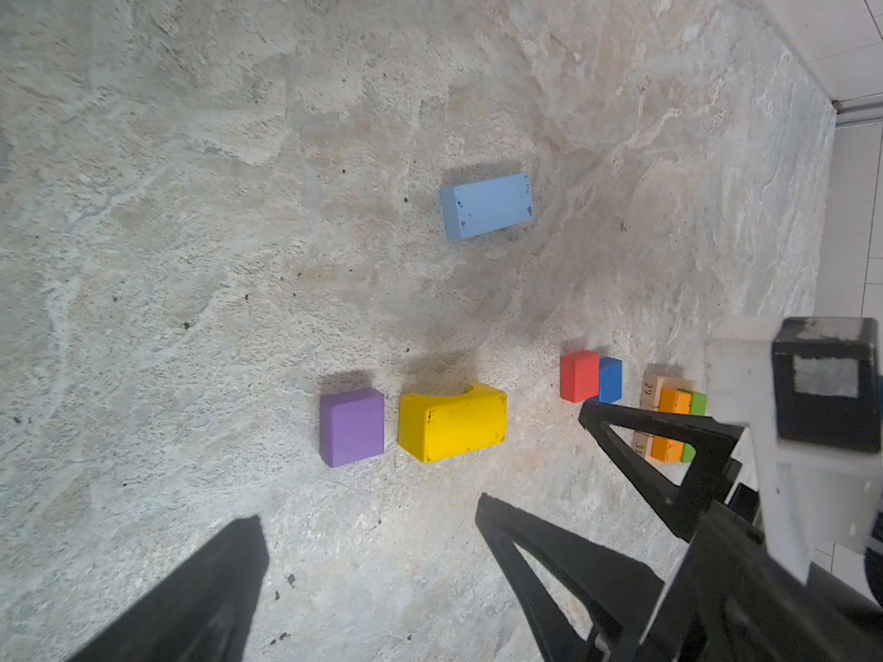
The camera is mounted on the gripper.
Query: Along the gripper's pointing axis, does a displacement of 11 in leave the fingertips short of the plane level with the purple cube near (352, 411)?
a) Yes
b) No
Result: b) No
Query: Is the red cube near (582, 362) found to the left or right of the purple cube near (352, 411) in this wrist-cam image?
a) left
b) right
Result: b) right
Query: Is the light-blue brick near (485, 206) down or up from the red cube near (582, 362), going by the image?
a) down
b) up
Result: b) up
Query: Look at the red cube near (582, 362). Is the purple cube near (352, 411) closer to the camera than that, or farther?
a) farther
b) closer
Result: b) closer
